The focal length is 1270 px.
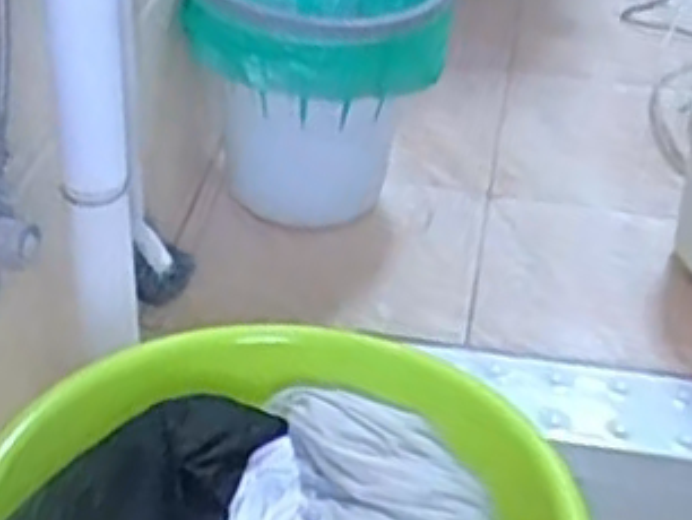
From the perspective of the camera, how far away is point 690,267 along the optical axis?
4.201ft

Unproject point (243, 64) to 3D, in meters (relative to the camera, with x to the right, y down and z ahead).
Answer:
(-0.096, -0.183, 1.185)

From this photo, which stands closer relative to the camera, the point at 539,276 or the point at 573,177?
the point at 539,276

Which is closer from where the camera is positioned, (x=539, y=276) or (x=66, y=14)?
(x=66, y=14)

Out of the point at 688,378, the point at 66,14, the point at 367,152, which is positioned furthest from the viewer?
the point at 367,152

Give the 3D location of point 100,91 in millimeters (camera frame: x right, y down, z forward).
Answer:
(-173, -119, 888)

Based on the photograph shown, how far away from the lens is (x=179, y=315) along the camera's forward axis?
1209 millimetres

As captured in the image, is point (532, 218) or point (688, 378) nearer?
point (688, 378)

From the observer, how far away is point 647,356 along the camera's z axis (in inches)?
48.32

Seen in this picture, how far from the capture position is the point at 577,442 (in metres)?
1.159

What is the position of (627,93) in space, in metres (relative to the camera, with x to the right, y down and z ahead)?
(0.347, -0.205, 1.583)

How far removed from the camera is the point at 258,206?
1401 millimetres

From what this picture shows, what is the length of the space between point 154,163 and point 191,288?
0.122 metres

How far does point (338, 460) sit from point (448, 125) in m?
0.866

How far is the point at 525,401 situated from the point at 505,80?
1.750 feet

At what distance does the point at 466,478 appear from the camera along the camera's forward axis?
2.366 feet

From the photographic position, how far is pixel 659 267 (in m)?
1.377

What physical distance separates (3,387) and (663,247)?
76.6 centimetres

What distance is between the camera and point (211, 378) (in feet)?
2.542

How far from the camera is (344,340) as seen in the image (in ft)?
2.535

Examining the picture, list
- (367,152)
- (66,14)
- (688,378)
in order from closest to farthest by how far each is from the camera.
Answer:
(66,14) → (688,378) → (367,152)

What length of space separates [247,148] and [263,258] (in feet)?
0.397

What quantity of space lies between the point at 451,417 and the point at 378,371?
51 millimetres
